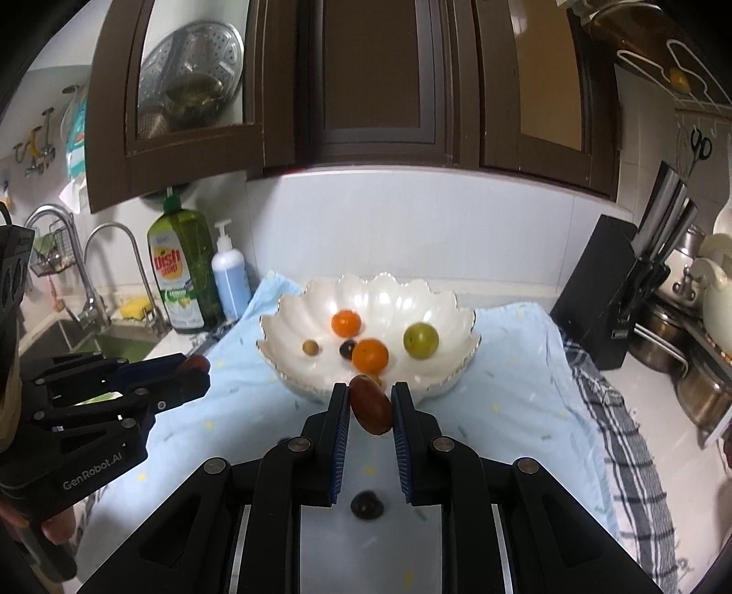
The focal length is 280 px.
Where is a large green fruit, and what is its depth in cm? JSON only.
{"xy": [421, 341], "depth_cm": 35.9}
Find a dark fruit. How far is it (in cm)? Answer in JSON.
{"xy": [367, 505], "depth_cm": 19.4}
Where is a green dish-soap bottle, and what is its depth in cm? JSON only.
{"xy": [183, 270], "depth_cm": 38.5}
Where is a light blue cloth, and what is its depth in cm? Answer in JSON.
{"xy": [517, 393], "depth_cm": 31.8}
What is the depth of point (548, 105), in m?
0.356
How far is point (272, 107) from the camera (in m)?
0.336
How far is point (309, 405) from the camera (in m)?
0.316
